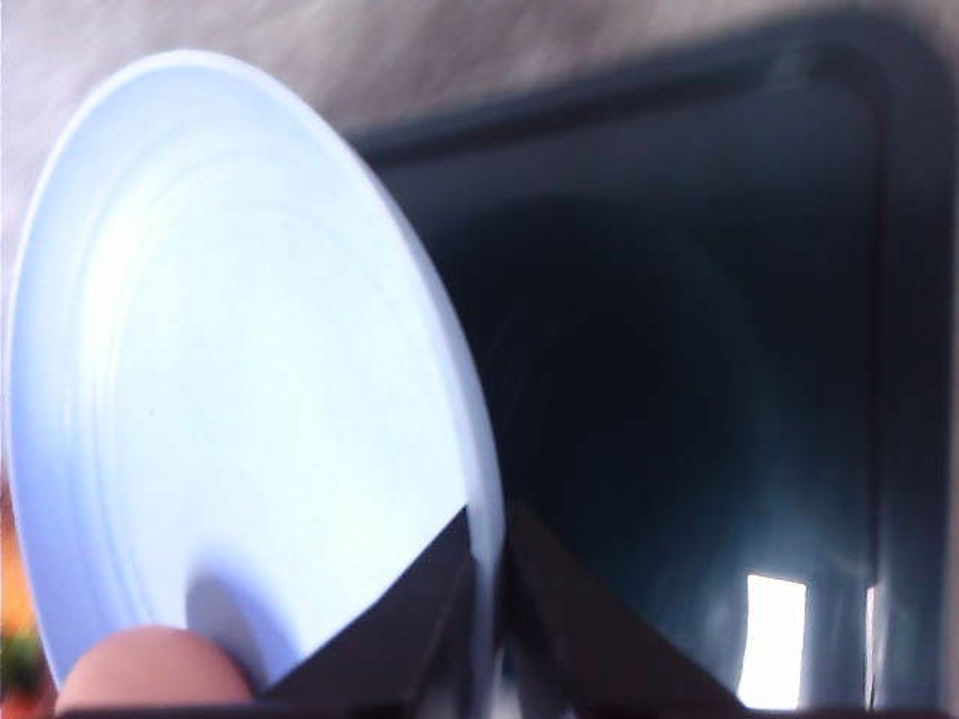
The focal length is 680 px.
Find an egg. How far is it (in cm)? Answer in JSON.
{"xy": [144, 665], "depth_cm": 17.1}
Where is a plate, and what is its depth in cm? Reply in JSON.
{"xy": [247, 426], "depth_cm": 17.2}
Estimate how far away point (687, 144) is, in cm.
15.5
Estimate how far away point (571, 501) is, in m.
0.174
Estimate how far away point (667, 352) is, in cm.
15.8
